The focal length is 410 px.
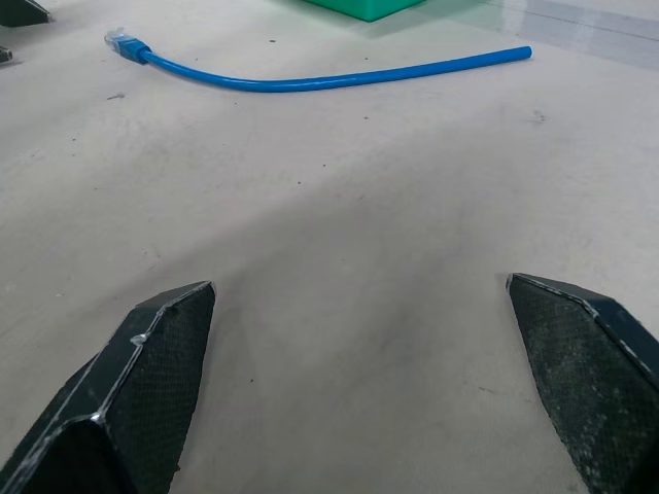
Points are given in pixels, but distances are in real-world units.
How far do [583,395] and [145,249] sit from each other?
0.115 metres

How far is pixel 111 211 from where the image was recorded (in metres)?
0.136

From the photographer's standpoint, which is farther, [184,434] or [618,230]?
[618,230]

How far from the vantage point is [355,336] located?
0.323 feet

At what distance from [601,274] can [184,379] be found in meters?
0.106

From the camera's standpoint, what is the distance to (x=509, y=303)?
10.2cm

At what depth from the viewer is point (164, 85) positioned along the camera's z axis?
19.7 cm

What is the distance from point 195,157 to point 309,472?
0.382 ft

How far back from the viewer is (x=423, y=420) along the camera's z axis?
0.084 m

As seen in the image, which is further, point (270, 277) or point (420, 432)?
point (270, 277)

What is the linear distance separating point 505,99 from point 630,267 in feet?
0.287

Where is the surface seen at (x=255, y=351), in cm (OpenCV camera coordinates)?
(-1.6, 2.5, 9.9)

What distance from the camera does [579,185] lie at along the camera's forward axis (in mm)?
128

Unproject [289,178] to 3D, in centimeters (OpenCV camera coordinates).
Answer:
(-1.1, -2.4, 14.1)

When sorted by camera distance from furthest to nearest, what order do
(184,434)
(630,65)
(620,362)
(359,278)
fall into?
(630,65)
(359,278)
(184,434)
(620,362)

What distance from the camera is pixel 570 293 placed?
7.8 cm

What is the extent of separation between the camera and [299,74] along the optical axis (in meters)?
0.192

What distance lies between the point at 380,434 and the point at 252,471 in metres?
0.026

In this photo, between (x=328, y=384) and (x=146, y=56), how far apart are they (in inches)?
8.06

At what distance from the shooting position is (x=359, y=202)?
13.0 centimetres

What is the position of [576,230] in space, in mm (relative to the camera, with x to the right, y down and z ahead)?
(73, -5, 115)

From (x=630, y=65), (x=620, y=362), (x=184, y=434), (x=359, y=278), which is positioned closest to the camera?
(x=620, y=362)
